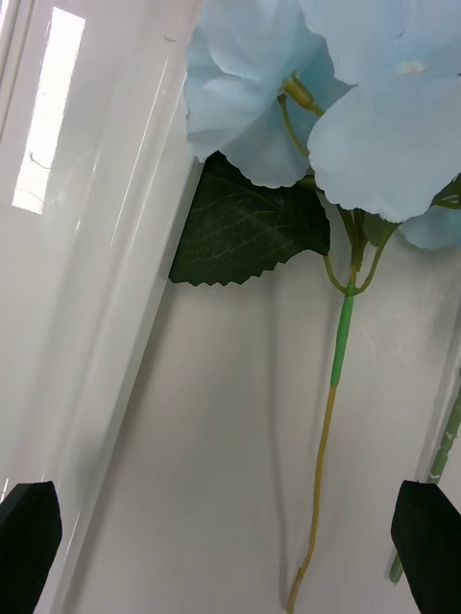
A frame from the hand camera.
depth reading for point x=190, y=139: 10.0 cm.
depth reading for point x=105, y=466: 18.4 cm.
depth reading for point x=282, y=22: 8.0 cm.
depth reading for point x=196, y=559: 20.5 cm.
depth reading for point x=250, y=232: 13.9 cm.
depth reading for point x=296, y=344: 18.9 cm.
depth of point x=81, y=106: 14.6 cm.
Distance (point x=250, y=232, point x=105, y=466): 13.4 cm.
